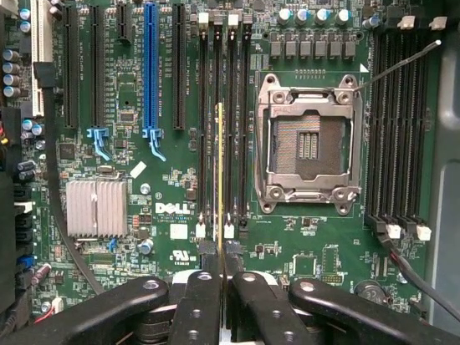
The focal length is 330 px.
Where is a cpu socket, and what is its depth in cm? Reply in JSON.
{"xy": [308, 127], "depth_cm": 23.9}
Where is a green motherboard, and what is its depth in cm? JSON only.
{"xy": [219, 36], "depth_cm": 23.6}
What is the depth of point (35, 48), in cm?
23.5
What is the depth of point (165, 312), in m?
0.09
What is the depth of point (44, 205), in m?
0.26
